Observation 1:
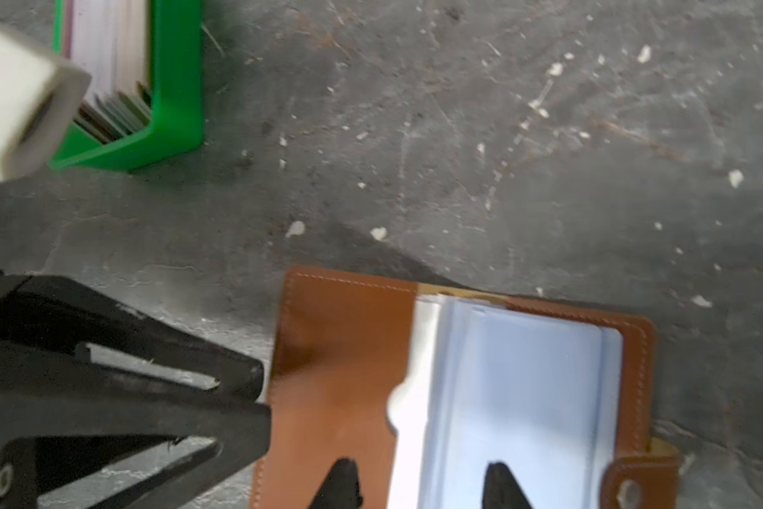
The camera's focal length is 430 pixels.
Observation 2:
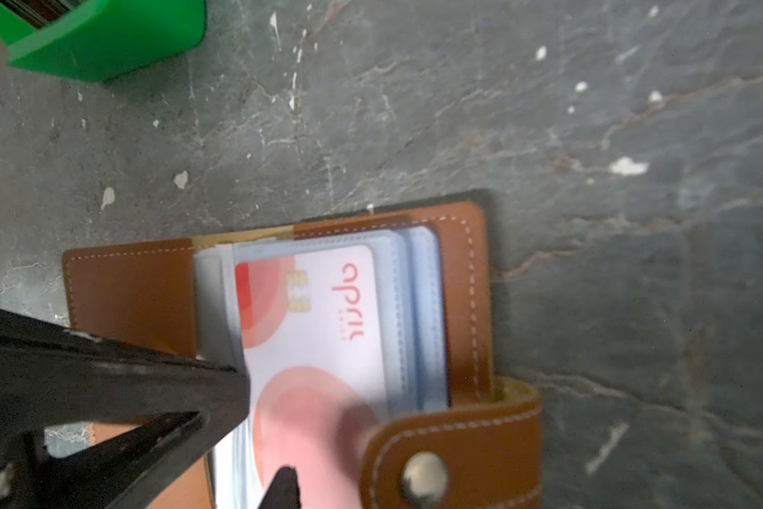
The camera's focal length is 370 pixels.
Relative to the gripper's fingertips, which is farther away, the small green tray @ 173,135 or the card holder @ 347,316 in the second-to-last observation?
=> small green tray
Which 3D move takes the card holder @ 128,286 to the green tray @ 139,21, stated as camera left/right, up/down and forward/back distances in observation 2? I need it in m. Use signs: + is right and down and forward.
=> [0.015, -0.078, -0.021]
